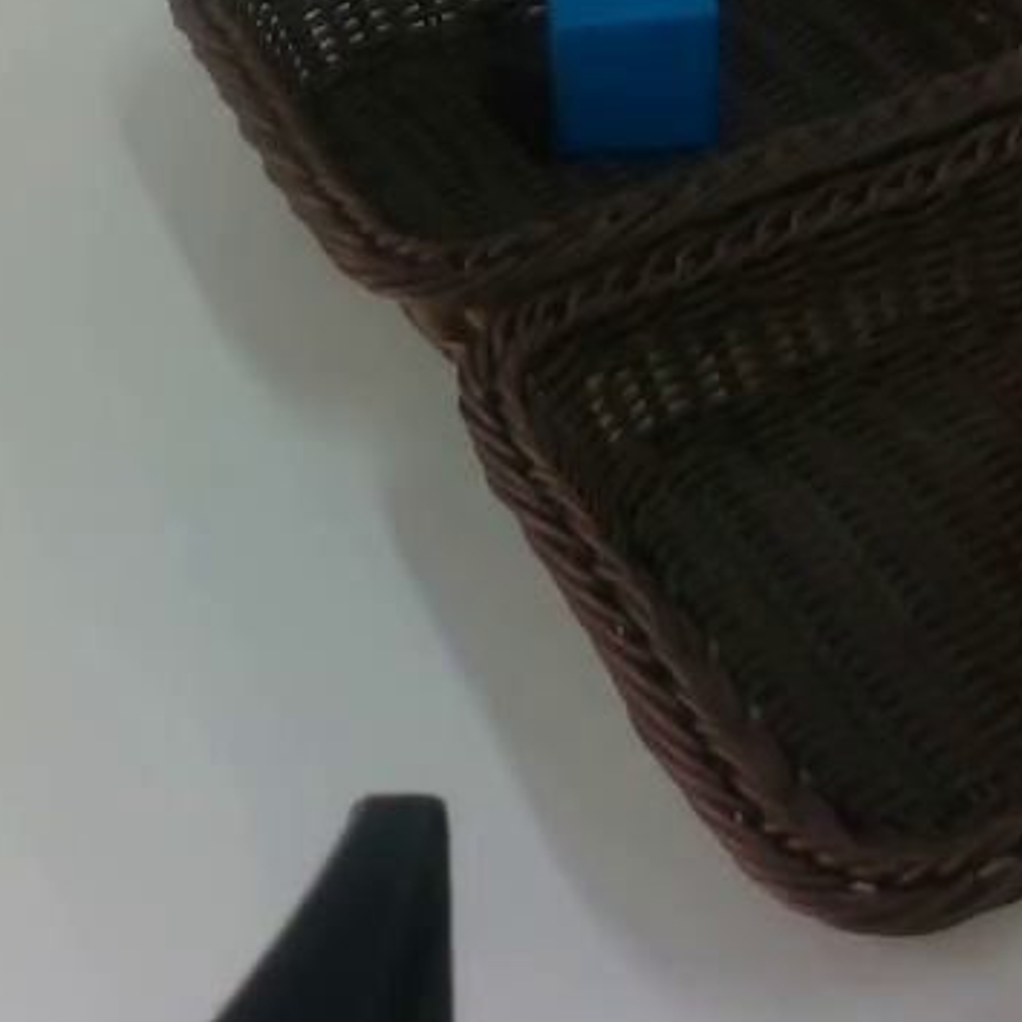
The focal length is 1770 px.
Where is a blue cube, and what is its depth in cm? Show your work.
Pixel: (633, 27)
Endpoints: (548, 43), (716, 32)
Apparent span = √((716 − 548)² + (43 − 32)²) = 168 px
Actual span ≈ 5.0 cm
Distance from the camera = focal length × actual span ÷ apparent span = 1770 × 5.0 ÷ 168 = 52.7 cm
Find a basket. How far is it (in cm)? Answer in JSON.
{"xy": [798, 446], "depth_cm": 49.1}
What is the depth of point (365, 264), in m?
0.462
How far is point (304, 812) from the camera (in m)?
0.437
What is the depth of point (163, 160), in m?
0.599
